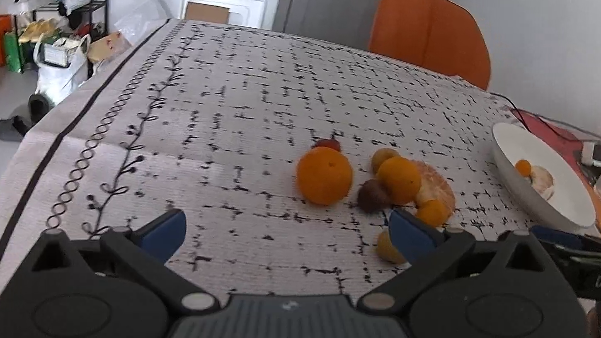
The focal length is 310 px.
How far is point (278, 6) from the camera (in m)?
1.609
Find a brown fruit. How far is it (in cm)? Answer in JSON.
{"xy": [374, 198], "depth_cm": 22.2}
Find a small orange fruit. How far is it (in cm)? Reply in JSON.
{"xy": [323, 171], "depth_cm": 21.0}
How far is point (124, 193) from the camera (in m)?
0.185
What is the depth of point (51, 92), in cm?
123.6
